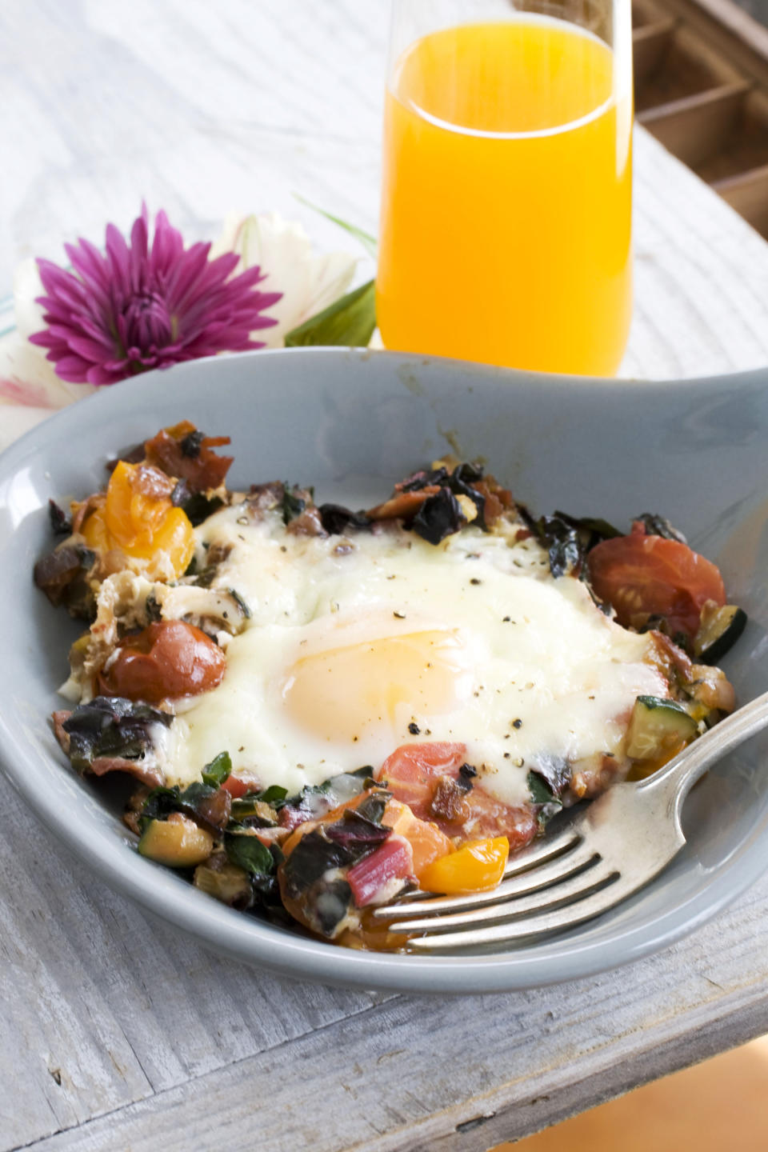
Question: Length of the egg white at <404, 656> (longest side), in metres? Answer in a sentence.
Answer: The longest measurement of the egg white at <404, 656> is around 0.094 metres.

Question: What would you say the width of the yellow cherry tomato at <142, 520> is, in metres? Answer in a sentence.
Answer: The estimated width of the yellow cherry tomato at <142, 520> is 0.027 metres.

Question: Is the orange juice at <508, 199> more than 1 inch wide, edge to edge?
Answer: yes

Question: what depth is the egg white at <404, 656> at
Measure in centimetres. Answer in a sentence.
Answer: Measured from the camera, the egg white at <404, 656> is 39.8 centimetres away.

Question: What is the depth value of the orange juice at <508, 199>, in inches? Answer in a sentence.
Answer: The orange juice at <508, 199> appears at a camera distance of 17.6 inches.

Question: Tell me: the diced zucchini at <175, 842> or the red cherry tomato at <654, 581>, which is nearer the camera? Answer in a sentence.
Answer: Between the diced zucchini at <175, 842> and the red cherry tomato at <654, 581>, the one more in the foreground is the diced zucchini.

